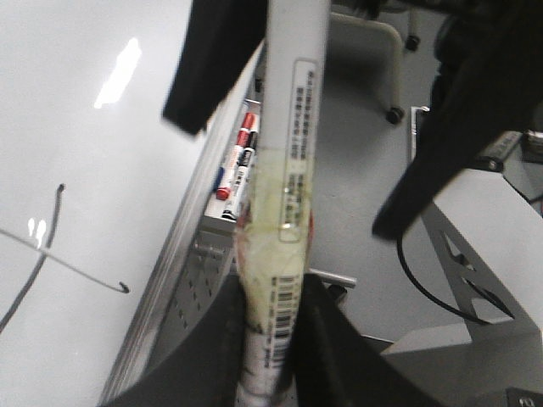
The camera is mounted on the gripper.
Operator: Tell me how far into the scene the spot at <494, 47> sits, measured from the camera.
Robot: 0.105 m.
Operator: Tell me how far into the scene the spot at <198, 221> sits, measured from the camera.
Robot: 0.308 m.
Operator: Tell me how far into the scene the spot at <287, 334> sits, measured from the camera.
Robot: 0.096 m.
Operator: Tell me how far into the scene the spot at <243, 39> sits, measured from the camera.
Robot: 0.119 m.
Operator: Tell me how far into the scene the spot at <265, 84> sits, measured from the camera.
Robot: 0.094 m.
